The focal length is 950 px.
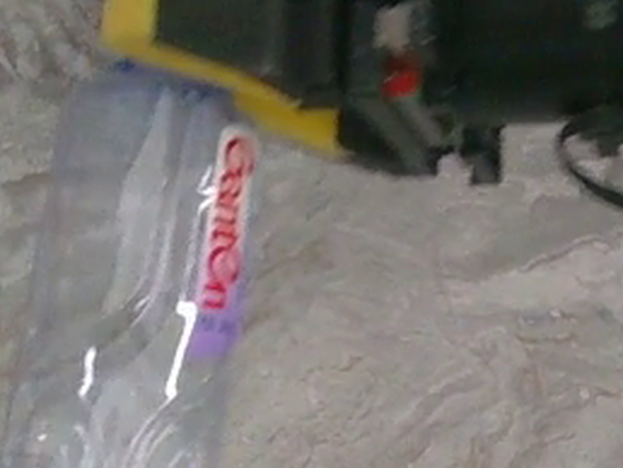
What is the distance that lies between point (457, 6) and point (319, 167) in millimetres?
205

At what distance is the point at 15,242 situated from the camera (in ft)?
1.205

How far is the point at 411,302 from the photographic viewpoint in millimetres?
419

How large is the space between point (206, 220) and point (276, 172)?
166 millimetres

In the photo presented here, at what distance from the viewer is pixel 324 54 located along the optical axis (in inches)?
9.14

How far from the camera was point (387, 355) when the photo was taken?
40.2 centimetres

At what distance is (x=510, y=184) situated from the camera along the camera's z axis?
47.2 cm

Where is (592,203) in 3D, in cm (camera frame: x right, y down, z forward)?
(14.7, -1.6, 48.8)

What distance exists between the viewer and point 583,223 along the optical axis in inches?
18.90

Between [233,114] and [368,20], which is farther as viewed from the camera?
[233,114]

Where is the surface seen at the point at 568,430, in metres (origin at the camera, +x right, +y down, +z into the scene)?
(0.118, 0.090, 0.418)

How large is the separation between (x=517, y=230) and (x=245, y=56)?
259 millimetres

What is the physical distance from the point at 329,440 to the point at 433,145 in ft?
0.515

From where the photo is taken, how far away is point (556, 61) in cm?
22.7

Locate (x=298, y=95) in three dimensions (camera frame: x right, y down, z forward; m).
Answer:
(-0.002, -0.033, 0.238)

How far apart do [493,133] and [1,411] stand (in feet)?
0.633

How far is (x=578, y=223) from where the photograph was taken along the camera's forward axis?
1.570ft

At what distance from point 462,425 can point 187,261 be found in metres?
0.187

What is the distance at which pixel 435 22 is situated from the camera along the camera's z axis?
0.220 metres
